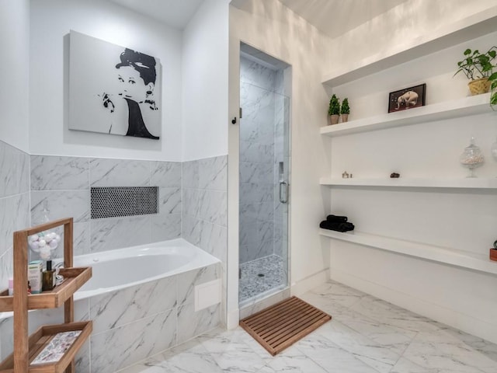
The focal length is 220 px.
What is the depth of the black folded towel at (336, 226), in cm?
231.6
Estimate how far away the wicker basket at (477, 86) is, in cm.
152.3
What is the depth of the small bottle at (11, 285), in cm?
101.5
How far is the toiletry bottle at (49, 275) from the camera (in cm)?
100.9
